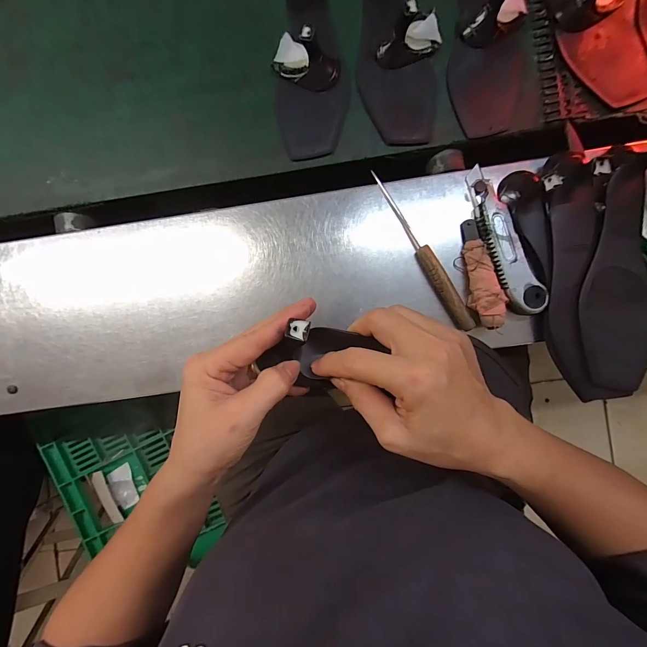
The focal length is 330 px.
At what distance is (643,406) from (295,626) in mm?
1618

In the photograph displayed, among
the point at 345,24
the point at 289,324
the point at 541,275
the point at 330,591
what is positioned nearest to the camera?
the point at 330,591

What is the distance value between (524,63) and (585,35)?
0.071m

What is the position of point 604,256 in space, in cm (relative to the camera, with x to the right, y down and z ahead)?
(28.4, -6.7, 33.3)

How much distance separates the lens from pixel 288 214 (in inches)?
14.43

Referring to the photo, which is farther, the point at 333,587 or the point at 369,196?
the point at 369,196

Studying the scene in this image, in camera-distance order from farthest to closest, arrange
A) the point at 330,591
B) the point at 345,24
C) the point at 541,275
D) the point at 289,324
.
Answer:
the point at 345,24 > the point at 541,275 > the point at 289,324 > the point at 330,591

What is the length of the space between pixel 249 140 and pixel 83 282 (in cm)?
25.2

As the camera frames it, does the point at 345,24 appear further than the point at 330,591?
Yes

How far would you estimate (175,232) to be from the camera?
1.215 ft

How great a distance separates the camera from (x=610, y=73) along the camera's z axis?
366 mm

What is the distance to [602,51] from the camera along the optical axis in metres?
0.368

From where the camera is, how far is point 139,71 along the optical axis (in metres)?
0.395

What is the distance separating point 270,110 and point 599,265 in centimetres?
39.7

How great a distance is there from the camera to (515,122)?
37.3cm

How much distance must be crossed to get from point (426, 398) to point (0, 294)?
480mm

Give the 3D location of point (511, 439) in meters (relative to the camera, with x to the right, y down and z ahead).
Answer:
(0.120, 0.075, 0.211)

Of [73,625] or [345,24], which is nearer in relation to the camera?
[73,625]

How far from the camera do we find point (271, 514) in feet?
0.768

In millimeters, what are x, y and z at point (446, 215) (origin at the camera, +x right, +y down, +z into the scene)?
(135, -119, 363)

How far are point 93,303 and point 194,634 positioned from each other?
333mm

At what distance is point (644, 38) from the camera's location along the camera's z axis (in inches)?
14.36

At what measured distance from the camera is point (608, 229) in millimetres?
334
